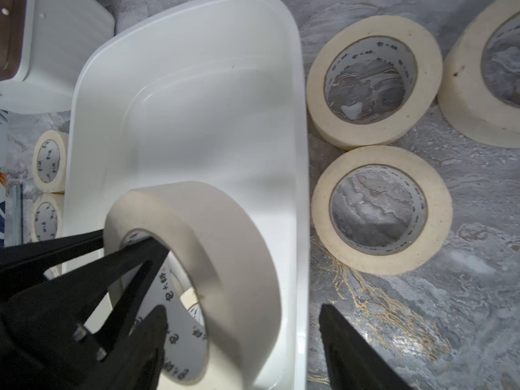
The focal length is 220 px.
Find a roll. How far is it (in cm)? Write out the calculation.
Position in the image: (390, 40)
Edges: (331, 39), (414, 123)
Apparent size = √((414 − 331)² + (123 − 39)²) = 118 px
Real size ≈ 11.5 cm
Distance = focal length × real size / apparent size = 220 × 11.5 / 118 = 21.4 cm
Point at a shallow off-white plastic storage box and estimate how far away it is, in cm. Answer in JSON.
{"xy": [191, 107], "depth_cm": 34.0}
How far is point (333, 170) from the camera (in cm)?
22.7
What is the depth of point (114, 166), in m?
0.38
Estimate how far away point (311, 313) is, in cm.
26.4
